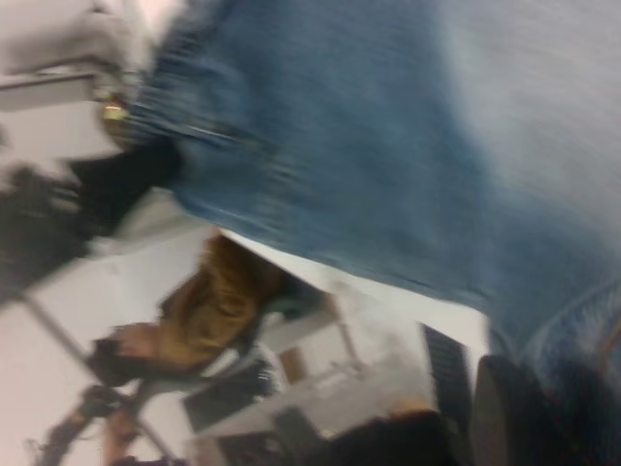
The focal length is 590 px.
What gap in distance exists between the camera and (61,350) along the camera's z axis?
1942 mm

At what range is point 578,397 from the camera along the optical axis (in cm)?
10.4

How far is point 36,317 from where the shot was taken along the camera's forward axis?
6.181ft

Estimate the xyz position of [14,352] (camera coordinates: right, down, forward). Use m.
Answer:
(-0.917, 0.362, 1.879)

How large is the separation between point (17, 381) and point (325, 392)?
0.983m

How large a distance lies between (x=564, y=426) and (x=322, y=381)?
1.776 m

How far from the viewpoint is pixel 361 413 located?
69.59 inches

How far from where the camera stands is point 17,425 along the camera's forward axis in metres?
1.920

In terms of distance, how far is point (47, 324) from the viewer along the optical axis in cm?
189.9

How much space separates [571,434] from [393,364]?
1840mm

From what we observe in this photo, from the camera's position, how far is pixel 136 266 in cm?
197.4

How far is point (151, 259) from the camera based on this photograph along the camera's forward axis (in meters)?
1.982

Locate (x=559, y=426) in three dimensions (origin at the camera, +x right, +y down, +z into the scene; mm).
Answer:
(41, 30, 95)

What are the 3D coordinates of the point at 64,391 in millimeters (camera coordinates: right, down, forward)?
(-794, 508, 1967)

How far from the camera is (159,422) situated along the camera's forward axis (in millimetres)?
1867
